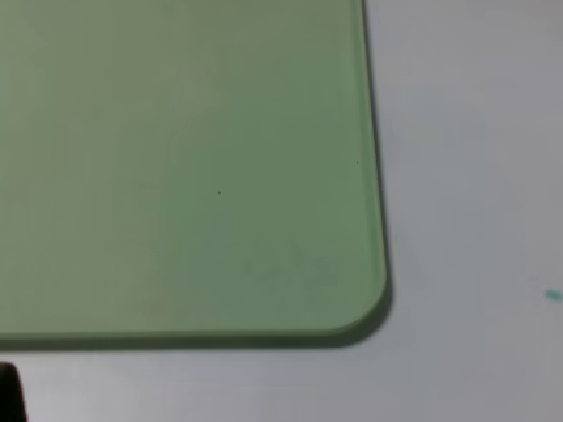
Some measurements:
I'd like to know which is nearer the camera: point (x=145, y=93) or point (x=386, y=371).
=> Point (x=386, y=371).
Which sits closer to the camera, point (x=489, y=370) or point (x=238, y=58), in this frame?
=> Point (x=489, y=370).
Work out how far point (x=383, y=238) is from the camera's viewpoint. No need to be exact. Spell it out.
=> Forty-one centimetres.
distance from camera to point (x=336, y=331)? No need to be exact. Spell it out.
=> Thirty-eight centimetres.
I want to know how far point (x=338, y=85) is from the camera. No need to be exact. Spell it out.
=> Forty-seven centimetres.
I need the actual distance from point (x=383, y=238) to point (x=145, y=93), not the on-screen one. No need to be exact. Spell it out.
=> Sixteen centimetres.
